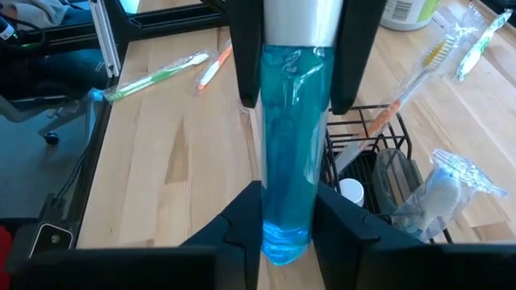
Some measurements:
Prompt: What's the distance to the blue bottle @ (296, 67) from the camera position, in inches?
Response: approximately 3 in

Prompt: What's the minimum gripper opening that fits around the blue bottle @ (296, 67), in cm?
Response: approximately 2 cm

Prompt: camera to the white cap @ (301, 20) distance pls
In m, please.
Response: approximately 0.06 m

